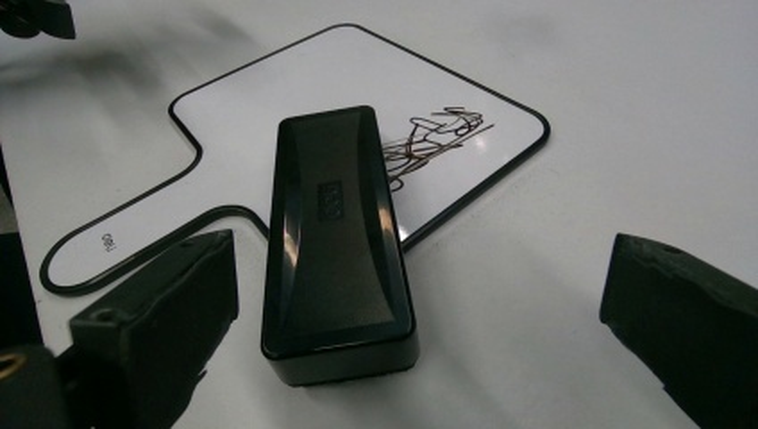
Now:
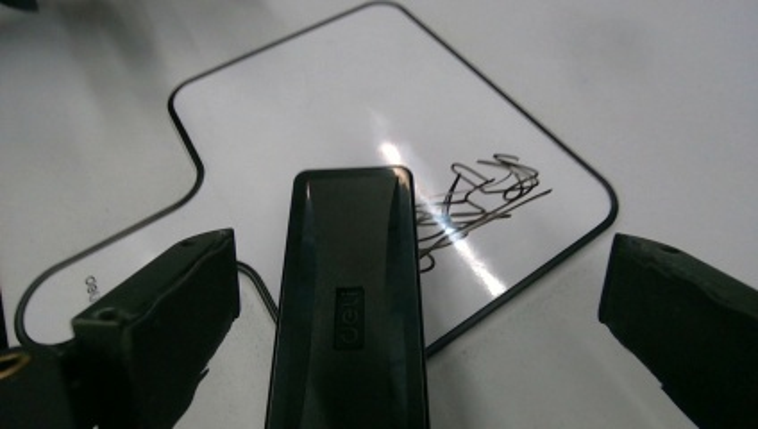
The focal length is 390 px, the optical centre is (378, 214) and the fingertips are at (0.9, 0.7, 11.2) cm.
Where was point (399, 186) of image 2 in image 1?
[364, 116]
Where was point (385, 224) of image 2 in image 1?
[354, 140]
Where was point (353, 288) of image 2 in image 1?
[332, 182]
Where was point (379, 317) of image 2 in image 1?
[355, 196]
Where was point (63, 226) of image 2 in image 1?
[80, 205]
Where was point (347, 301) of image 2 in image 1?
[328, 191]
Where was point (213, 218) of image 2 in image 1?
[211, 180]
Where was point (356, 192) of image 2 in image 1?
[329, 124]
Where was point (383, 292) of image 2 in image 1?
[357, 180]
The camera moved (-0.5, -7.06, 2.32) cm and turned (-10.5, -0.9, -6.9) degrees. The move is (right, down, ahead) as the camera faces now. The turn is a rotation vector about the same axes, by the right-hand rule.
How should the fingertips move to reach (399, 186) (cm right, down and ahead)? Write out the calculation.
Same point in image 1: (364, 116)
Lens distortion: small
Without the rotation = (364, 116) rotated by (10.5, 0.9, 6.9) degrees = (387, 35)
Disparity in y = 35 − 186 = -151 px
Pixels from centre = 35 − 214 = -179 px
Depth = (focal length × move down − pixels from centre × move ahead) ÷ disparity = (390 × (-7.06) − (-179) × 2.32) ÷ (-151) = (-2753.4 − (-415.28)) ÷ (-151) = -2338.12 ÷ (-151) = 15.5 cm
Right of the camera = (x − centre x) × depth ÷ focal length = (399 − 378) × 15.5 ÷ 390 = 0.8 cm
Down from the camera = (y − centre y) × depth ÷ focal length = (186 − 214) × 15.5 ÷ 390 = -1.1 cm
From the fingertips = (right, down, depth) − fingertips = (0.8, -1.1, 15.5) − (0.9, 0.7, 11.2) = (-0.1, -1.8, 4.3) cm
Between the fingers? no
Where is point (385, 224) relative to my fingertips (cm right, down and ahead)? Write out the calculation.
Same point in image 1: (354, 140)
Lens distortion: small
Without the rotation = (354, 140) rotated by (10.5, 0.9, 6.9) degrees = (373, 60)
Disparity in y = 60 − 224 = -164 px
Pixels from centre = 60 − 214 = -154 px
Depth = (focal length × move down − pixels from centre × move ahead) ÷ disparity = (390 × (-7.06) − (-154) × 2.32) ÷ (-164) = (-2753.4 − (-357.28)) ÷ (-164) = -2396.12 ÷ (-164) = 14.6 cm
Right of the camera = (x − centre x) × depth ÷ focal length = (385 − 378) × 14.6 ÷ 390 = 0.3 cm
Down from the camera = (y − centre y) × depth ÷ focal length = (224 − 214) × 14.6 ÷ 390 = 0.4 cm
From the fingertips = (right, down, depth) − fingertips = (0.3, 0.4, 14.6) − (0.9, 0.7, 11.2) = (-0.6, -0.3, 3.4) cm
Between the fingers? no
